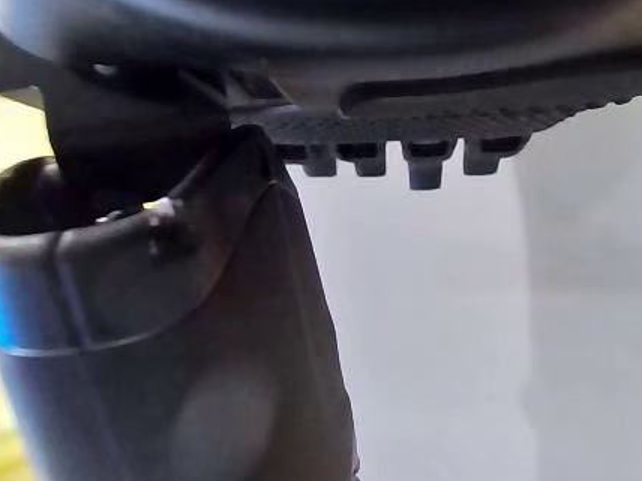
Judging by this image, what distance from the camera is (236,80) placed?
6.3 centimetres

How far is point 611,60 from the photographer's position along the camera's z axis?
0.05 metres

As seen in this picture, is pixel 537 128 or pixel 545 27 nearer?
pixel 545 27

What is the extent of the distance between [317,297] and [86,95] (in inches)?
1.86

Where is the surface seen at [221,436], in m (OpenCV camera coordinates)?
(-0.014, 0.028, 0.067)

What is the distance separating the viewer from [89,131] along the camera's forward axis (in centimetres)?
6.3

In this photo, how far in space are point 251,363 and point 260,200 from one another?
2.4 cm

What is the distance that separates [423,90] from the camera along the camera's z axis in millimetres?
60

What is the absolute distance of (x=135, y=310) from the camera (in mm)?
57

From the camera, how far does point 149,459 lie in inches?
2.57

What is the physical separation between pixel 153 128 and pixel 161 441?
43 millimetres

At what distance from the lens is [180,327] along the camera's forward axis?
59 mm

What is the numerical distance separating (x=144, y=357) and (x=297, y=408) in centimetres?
2.8

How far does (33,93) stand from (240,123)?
2.9cm

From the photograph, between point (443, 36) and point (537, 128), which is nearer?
point (443, 36)

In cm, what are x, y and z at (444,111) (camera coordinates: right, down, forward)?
(1.9, -2.0, 6.9)

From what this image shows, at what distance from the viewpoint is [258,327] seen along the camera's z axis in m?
0.07

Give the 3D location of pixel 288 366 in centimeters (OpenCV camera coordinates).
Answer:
(-0.5, 2.0, 7.3)

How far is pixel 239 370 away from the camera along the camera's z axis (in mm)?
67
